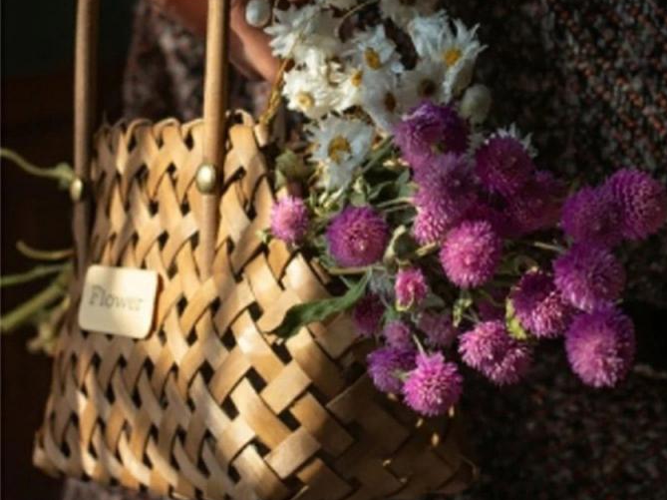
Input: depth check: the bouquet of flowers vs the label tag on basket at <118, 300>, which is farther
Reply in plain English.
Output: From the camera's viewpoint, the farther of the bouquet of flowers and the label tag on basket at <118, 300> is the label tag on basket.
Input: Could you estimate how far the basket handle at <210, 67> is from the camera? In inches, please. A rough figure will do. Reply in plain English.
Output: The depth of the basket handle at <210, 67> is 38 inches.
Input: which one closer to camera, point <311, 70> or point <619, 414>? Reply in plain English.
Output: In this photo, of point <311, 70> and point <619, 414>, the one closer to the camera is point <311, 70>.
